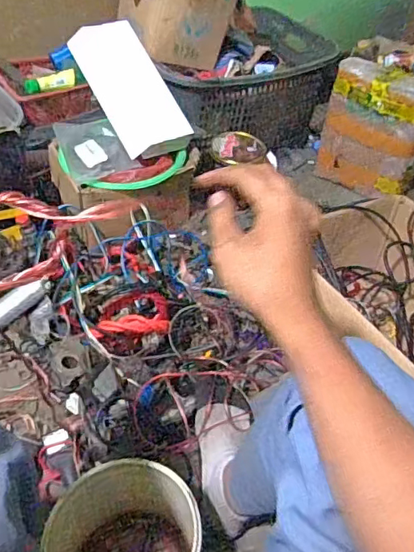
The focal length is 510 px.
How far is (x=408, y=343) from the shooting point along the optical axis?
990 millimetres

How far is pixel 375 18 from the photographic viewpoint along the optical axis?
4.814ft

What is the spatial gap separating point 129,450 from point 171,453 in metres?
0.069

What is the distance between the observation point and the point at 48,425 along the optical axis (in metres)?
0.919

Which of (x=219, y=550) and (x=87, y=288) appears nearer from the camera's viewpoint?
(x=219, y=550)

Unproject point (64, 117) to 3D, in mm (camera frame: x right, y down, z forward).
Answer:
(-321, -359, 1137)

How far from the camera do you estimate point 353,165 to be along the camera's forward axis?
4.252 ft

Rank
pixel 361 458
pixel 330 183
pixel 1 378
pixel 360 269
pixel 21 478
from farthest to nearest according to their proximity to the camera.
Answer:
pixel 330 183 → pixel 360 269 → pixel 1 378 → pixel 21 478 → pixel 361 458

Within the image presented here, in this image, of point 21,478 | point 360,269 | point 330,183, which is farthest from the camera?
point 330,183

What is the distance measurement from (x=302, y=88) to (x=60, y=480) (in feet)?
3.438

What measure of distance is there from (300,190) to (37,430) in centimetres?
96.5

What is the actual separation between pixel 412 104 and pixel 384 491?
3.270ft

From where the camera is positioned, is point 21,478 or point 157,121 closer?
point 21,478

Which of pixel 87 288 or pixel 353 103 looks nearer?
pixel 87 288

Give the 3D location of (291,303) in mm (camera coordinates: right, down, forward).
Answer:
(60, 19, 358)

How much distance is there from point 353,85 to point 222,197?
0.923 metres

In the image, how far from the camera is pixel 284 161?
4.641 feet

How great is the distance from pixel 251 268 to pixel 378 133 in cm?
98.0

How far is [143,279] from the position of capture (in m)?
1.094

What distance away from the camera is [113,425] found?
868 millimetres

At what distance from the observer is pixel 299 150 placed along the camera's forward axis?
55.15 inches

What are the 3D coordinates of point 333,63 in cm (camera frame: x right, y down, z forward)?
(32.1, -53.9, 122.7)

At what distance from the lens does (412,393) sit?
425 millimetres
